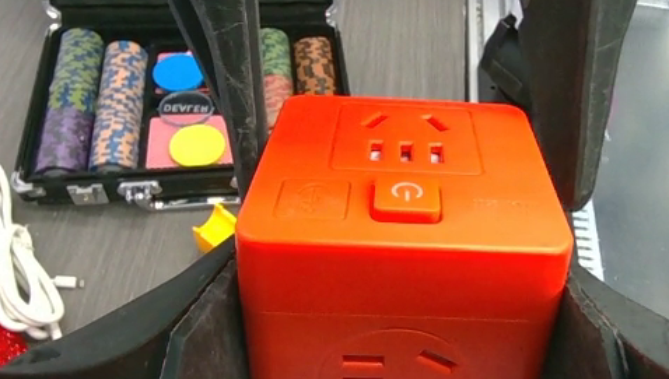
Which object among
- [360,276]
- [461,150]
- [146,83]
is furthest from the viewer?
[146,83]

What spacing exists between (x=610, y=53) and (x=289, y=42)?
0.559 m

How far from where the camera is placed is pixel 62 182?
0.551 metres

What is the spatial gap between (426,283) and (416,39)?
2.161ft

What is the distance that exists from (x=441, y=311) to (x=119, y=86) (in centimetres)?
56.9

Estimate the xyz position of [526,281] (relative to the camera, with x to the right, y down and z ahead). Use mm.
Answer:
(33, 16, 102)

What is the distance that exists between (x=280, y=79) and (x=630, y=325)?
1.847 ft

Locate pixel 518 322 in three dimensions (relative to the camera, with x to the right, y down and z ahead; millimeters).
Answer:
(33, 24, 106)

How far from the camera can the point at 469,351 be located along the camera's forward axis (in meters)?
0.075

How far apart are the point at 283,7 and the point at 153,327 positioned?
63.8 cm

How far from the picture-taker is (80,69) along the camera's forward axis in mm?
616

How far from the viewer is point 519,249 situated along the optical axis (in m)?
0.099

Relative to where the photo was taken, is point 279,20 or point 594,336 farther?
point 279,20

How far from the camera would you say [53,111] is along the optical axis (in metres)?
0.587

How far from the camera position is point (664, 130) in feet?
2.159

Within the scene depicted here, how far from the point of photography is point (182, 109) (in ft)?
2.034

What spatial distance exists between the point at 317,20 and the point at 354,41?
60 mm

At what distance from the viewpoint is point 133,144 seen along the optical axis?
579 mm

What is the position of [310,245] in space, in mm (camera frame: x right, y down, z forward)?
(-4, 9, 102)

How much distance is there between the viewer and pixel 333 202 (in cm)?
11.0

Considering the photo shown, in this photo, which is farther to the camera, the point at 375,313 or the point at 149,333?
the point at 375,313

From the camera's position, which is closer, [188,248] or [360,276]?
[360,276]

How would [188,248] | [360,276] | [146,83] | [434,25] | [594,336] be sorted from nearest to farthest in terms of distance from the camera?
[594,336] < [360,276] < [188,248] < [146,83] < [434,25]
